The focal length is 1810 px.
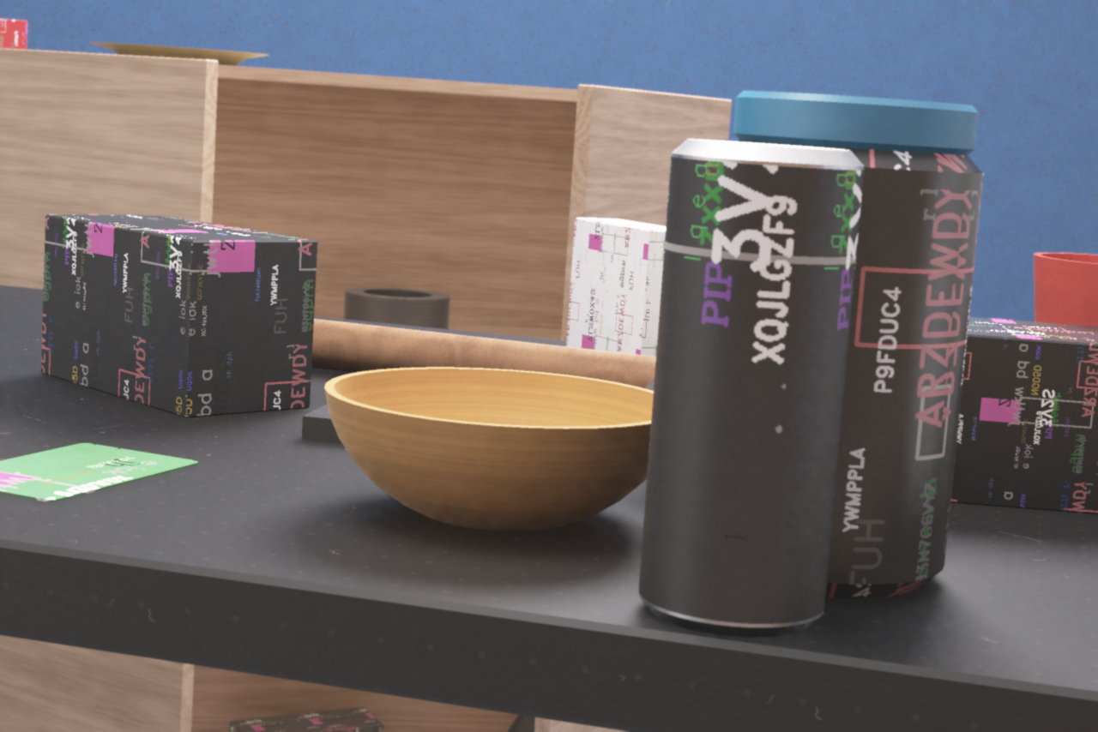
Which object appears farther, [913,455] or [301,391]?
[301,391]

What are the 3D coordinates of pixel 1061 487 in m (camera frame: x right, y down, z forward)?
(0.196, 0.047, 0.695)

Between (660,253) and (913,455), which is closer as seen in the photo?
(913,455)

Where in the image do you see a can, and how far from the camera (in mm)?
(749, 385), 484 mm

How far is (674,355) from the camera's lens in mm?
495

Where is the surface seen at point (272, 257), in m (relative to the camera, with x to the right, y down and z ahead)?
(-0.120, -0.047, 0.788)

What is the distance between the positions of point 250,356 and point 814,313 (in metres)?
0.364

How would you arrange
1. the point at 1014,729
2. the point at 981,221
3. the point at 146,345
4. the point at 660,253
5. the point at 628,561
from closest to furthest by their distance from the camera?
the point at 1014,729 → the point at 628,561 → the point at 146,345 → the point at 660,253 → the point at 981,221

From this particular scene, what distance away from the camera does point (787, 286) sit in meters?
0.480

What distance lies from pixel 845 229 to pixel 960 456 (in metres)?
0.234

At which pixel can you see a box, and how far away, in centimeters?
(179, 313), 76.9 centimeters

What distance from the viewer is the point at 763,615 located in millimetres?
493

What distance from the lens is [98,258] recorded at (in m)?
0.817

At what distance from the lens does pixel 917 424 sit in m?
0.538

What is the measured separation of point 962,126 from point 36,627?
1.035ft

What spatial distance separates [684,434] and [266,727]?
5.513 ft

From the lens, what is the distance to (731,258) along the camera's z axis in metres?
0.481

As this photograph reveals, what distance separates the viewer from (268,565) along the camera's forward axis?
540 millimetres

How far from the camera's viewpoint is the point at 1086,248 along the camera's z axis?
12.347ft
